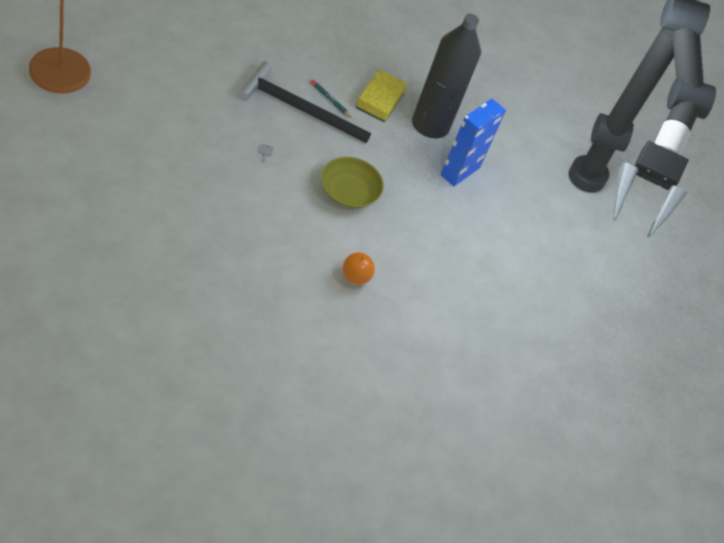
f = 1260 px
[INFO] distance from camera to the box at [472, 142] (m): 2.55
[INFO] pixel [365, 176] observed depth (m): 2.61
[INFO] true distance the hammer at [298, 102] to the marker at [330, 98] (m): 0.08
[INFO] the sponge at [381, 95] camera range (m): 2.73
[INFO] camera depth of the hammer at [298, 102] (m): 2.67
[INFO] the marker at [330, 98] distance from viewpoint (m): 2.72
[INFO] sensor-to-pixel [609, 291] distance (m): 2.59
